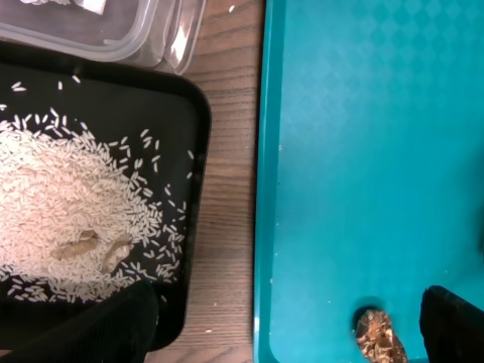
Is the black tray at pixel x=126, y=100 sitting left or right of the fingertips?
left
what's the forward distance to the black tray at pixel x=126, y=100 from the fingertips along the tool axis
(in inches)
6.2 in
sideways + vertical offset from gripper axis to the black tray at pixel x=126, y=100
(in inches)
4.5 in to the left; 0.9 in up
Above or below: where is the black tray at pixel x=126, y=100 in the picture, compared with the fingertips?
above
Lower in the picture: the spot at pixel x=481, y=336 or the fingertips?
the spot at pixel x=481, y=336
